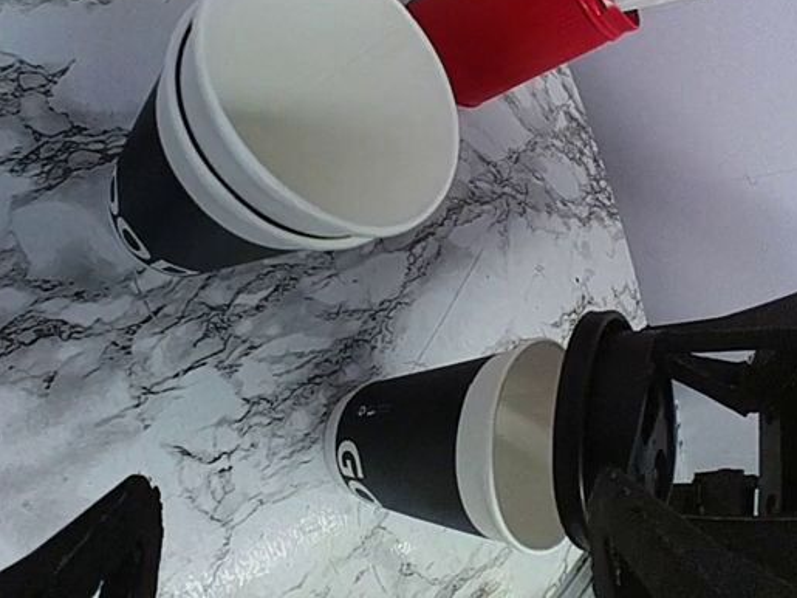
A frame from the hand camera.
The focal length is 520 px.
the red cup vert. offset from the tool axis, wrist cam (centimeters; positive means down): -9.0
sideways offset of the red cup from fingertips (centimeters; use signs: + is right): 10.0
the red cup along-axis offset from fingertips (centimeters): 29.4
